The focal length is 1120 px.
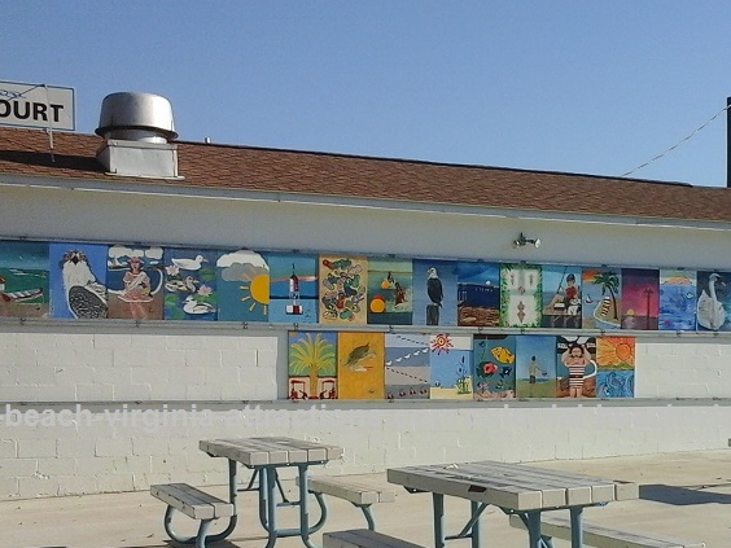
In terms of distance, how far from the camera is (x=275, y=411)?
1334cm

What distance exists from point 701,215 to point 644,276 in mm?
1445

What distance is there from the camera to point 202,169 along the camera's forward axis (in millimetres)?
13875

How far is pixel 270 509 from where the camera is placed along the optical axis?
28.2ft

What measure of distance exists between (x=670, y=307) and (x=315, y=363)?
549 cm

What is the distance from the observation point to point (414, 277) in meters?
14.2

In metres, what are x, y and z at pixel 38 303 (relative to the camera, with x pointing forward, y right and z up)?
(12.25, -3.53, -0.32)

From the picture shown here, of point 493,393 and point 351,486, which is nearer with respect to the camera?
point 351,486

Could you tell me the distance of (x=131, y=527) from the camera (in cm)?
1030

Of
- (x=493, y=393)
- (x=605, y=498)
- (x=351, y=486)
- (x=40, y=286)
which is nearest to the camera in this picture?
(x=605, y=498)

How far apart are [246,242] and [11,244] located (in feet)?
8.70

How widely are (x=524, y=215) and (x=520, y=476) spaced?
8130 millimetres

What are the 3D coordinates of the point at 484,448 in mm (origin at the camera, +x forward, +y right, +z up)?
(14454, 1538, -2270)

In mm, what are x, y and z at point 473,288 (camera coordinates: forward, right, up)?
(14519, 1407, -185)

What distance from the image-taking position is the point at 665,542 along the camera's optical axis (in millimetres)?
6324

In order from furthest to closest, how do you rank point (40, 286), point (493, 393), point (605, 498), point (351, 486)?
point (493, 393)
point (40, 286)
point (351, 486)
point (605, 498)

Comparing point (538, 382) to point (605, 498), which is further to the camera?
point (538, 382)

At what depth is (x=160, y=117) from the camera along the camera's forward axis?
44.7 ft

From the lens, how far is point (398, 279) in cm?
1408

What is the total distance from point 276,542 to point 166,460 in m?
3.64

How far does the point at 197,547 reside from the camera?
866 cm

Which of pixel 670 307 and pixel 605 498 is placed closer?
pixel 605 498

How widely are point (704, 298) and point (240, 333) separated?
701cm
